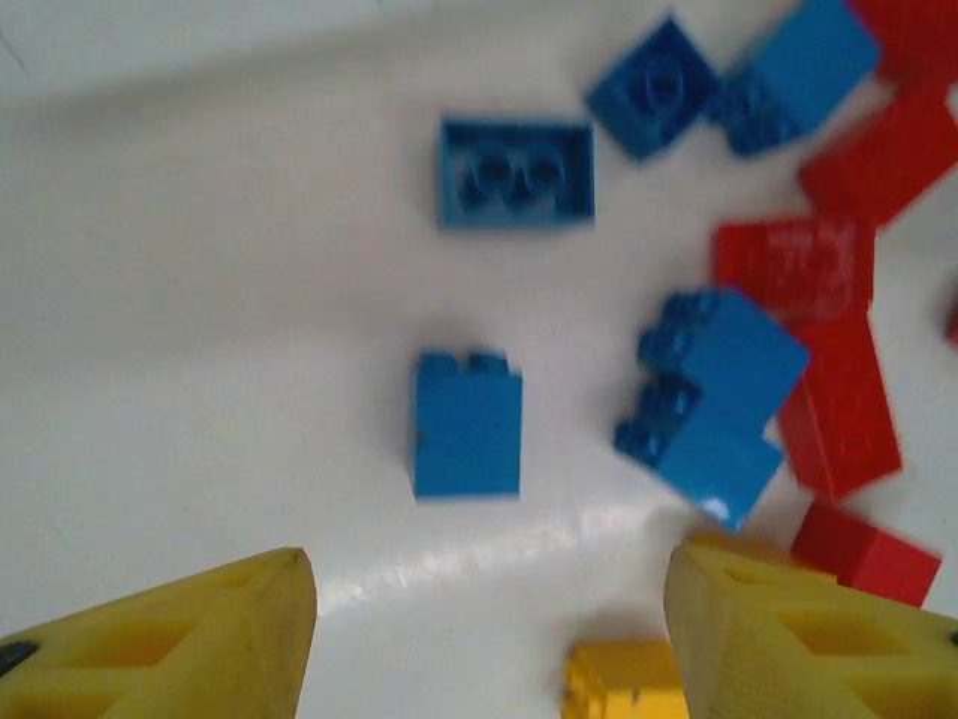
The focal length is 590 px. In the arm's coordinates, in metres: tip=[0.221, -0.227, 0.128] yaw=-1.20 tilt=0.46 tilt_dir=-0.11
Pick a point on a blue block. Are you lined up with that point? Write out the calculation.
Blue block: at (467, 403)
Where the gripper would land: (427, 467)
Error right in the image ≈ 0.012 m
Error up in the image ≈ 0.018 m
Image right, in the arm's axes = (cos(yaw), sin(yaw)) = (cos(-1.20), sin(-1.20)) = (0.362, -0.932)
Image up, in the arm's axes = (-sin(yaw), cos(yaw)) = (0.932, 0.362)
Move = error right × image right + error up × image up = 0.012 × (0.362, -0.932) + 0.018 × (0.932, 0.362) = (0.021, -0.005) m
Target = tip + move = (0.221, -0.227) + (0.021, -0.005) = (0.242, -0.232) m
Distance to move = √(0.021² + (-0.005)²) = 0.022 m
Lined up (within 0.02 m)? 0.022 ≥ 0.02, so no
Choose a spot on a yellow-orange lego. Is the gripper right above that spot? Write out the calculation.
Yellow-orange lego: at (617, 680)
Where the gripper would land: (427, 467)
Error right in the image ≈ 0.064 m
Error up in the image ≈ -0.078 m
Image right, in the arm's axes = (cos(yaw), sin(yaw)) = (cos(-1.20), sin(-1.20)) = (0.362, -0.932)
Image up, in the arm's axes = (-sin(yaw), cos(yaw)) = (0.932, 0.362)
Move = error right × image right + error up × image up = 0.064 × (0.362, -0.932) + (-0.078) × (0.932, 0.362) = (-0.050, -0.088) m
Target = tip + move = (0.221, -0.227) + (-0.050, -0.088) = (0.171, -0.315) m
Distance to move = √((-0.050)² + (-0.088)²) = 0.101 m
Lined up (within 0.02 m)? 0.101 ≥ 0.02, so no
